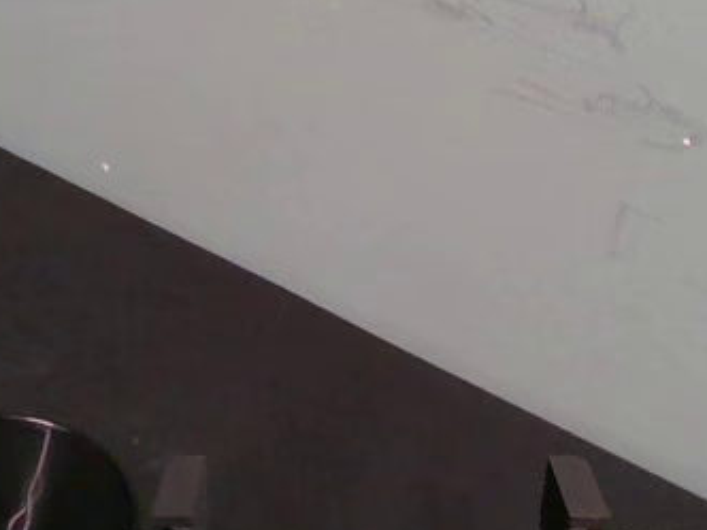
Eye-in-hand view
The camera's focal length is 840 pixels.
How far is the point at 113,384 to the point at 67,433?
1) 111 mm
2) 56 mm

1

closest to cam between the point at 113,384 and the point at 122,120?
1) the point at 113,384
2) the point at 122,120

1

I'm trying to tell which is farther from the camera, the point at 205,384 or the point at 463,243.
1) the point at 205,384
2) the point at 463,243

2

